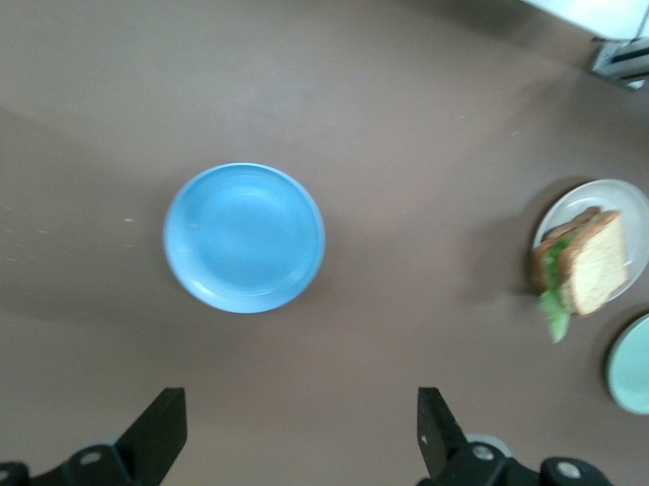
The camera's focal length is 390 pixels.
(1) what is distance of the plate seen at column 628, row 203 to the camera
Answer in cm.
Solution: 59.1 centimeters.
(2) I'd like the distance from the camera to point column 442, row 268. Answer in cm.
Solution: 58.5 centimeters.
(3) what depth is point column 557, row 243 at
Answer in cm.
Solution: 55.8 centimeters.
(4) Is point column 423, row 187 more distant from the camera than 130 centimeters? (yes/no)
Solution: No.
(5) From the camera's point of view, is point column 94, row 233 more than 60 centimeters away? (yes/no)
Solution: No.
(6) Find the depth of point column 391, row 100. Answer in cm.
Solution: 51.4 centimeters.
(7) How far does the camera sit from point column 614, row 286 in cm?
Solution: 56.9 centimeters.
